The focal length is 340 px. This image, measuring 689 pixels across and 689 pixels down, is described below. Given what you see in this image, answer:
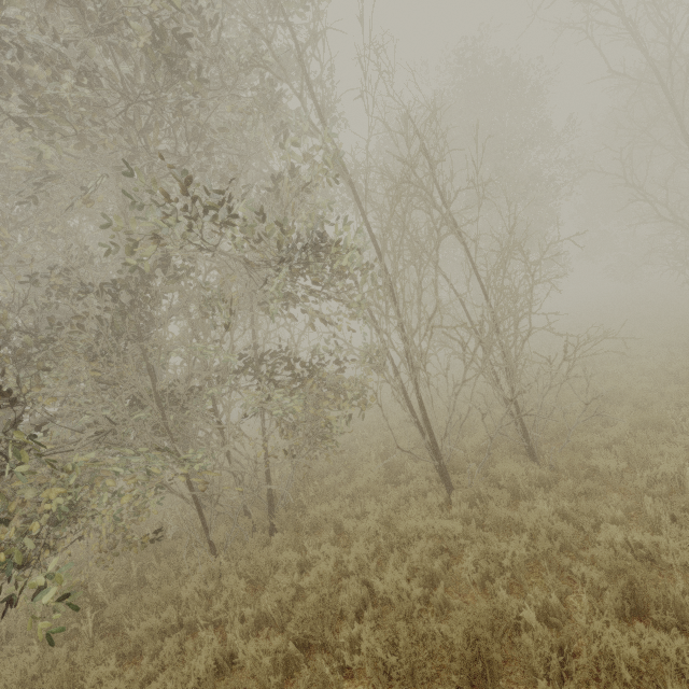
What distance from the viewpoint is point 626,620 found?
3.82 m

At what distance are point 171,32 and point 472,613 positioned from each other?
803 centimetres

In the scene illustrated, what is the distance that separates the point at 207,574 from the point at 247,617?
4.89ft

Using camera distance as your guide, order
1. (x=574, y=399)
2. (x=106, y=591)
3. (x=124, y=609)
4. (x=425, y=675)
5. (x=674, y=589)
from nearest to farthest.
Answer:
(x=425, y=675) → (x=674, y=589) → (x=124, y=609) → (x=106, y=591) → (x=574, y=399)

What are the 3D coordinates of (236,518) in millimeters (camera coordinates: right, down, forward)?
(-2144, 3446, 6828)

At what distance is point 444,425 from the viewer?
1023cm

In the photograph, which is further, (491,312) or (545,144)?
(545,144)

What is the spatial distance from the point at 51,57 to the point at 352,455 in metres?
10.4

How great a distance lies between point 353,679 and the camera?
13.2ft

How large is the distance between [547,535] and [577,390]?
6888 millimetres

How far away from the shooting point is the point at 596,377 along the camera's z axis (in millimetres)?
10820

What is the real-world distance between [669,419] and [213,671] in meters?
9.38

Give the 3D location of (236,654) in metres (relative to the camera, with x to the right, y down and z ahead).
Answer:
(-1.45, 4.15, 4.62)

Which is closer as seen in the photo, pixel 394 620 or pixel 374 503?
pixel 394 620

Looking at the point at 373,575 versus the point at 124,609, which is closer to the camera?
the point at 373,575

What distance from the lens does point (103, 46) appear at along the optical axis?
509 cm

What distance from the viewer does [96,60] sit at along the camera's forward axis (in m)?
7.32

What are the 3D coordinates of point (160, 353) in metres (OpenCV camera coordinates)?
(-3.36, 0.17, 6.31)

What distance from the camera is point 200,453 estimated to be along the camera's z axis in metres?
5.97

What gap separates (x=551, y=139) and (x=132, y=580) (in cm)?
2382

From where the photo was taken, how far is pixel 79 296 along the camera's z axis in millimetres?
5926

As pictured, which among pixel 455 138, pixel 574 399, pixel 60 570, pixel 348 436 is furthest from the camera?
pixel 455 138

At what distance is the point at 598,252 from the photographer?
30.9 m
